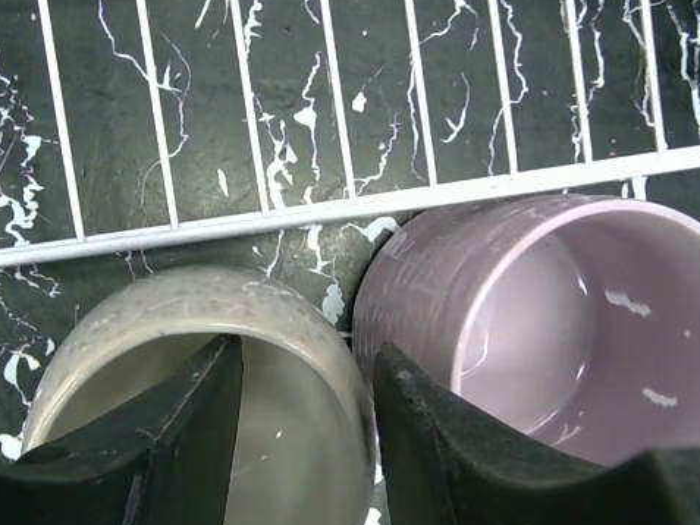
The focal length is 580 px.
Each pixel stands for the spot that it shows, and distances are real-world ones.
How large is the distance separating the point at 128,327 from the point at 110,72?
11.7 centimetres

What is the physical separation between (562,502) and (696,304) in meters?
0.149

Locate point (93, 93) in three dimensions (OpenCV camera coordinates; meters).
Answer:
(-0.091, -0.060, 0.199)

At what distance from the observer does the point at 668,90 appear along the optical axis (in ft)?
0.808

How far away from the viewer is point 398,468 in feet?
0.328

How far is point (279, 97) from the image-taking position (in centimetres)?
21.2

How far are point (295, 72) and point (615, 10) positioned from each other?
0.439ft

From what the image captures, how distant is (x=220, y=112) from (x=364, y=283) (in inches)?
3.21

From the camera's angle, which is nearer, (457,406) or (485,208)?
(457,406)

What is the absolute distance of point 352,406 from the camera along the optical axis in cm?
13.1

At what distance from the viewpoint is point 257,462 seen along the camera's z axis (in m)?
0.165

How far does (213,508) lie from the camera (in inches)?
4.12

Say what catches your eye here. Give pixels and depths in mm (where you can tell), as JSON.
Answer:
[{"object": "cream mug", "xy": [295, 470], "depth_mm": 155}, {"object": "dish rack", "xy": [295, 210]}, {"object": "lilac mug", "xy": [602, 320], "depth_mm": 217}]

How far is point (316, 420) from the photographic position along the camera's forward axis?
153 millimetres

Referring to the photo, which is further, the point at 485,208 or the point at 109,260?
the point at 109,260

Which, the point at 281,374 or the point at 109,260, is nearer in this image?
the point at 281,374

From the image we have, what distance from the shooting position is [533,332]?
22.8cm

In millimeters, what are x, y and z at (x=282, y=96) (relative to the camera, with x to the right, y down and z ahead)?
(-25, -61, 213)
